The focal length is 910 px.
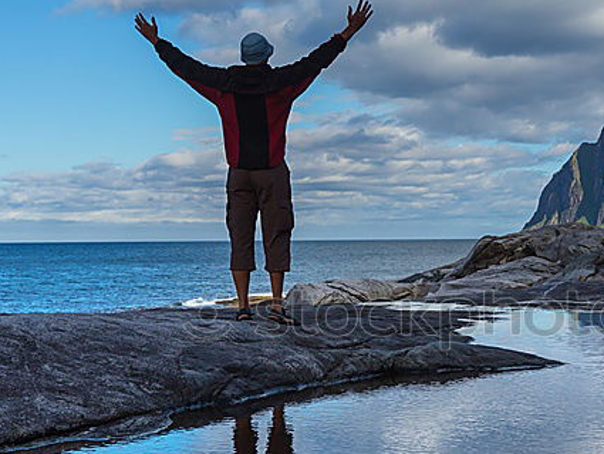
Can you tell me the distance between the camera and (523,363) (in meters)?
8.49

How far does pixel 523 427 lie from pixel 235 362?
2.62 metres

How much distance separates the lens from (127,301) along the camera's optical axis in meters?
36.7

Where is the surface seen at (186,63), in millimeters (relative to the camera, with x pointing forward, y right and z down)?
(8933, -1047, -1508)

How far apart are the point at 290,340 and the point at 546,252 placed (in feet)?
69.0

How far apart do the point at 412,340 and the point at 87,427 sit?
3969mm

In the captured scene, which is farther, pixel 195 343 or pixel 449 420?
pixel 195 343

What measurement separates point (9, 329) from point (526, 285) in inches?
696

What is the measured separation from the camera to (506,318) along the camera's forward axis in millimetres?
14355

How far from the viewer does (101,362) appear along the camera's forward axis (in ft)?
21.9

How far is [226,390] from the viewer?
705cm

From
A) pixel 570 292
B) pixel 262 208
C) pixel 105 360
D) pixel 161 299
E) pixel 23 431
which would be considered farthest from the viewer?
pixel 161 299

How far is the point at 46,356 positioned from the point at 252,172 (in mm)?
3097

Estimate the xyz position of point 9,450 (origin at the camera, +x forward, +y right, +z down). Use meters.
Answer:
(5.33, -1.65, 1.28)

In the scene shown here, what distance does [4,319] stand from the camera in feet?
23.3

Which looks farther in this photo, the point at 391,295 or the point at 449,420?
the point at 391,295

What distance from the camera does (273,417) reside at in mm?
6282

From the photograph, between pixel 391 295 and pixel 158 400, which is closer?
pixel 158 400

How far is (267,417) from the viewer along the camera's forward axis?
248 inches

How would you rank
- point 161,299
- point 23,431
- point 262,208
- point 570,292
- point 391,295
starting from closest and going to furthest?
point 23,431 < point 262,208 < point 570,292 < point 391,295 < point 161,299

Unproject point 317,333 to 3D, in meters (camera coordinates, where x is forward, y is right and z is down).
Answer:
(8.75, 0.15, 1.03)

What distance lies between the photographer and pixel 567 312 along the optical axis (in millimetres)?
15422

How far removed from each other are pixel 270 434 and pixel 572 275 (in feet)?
60.4
